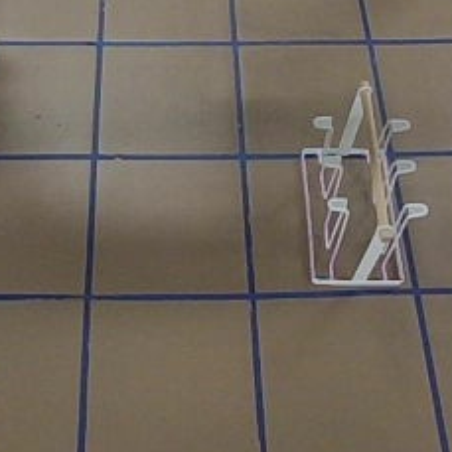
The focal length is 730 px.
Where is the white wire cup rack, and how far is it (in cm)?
(356, 222), 111.7 cm
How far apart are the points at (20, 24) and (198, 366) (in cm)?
69.9
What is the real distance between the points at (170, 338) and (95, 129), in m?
0.380
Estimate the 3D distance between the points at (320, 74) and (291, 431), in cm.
61.0
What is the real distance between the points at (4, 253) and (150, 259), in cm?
22.1
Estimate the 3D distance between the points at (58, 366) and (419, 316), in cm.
51.9
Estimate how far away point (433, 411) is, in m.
0.978
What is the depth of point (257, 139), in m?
1.196
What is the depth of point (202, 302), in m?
1.058
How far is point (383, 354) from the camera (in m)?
1.020
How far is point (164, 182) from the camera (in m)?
1.159
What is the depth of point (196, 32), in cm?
131.3
